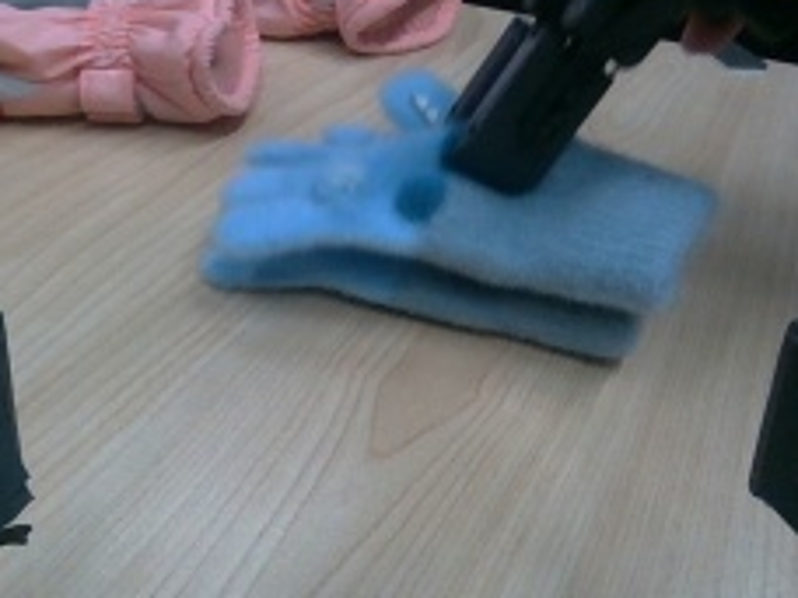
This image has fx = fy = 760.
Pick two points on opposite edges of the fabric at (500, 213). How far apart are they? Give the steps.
Actual size ≈ 12.9 cm
Opposite edges: (246, 166), (687, 249)
Apparent size = √((687 − 246)² + (249 − 166)²) = 449 px
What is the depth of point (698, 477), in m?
0.172
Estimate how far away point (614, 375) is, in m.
0.199
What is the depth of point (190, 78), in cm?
28.5
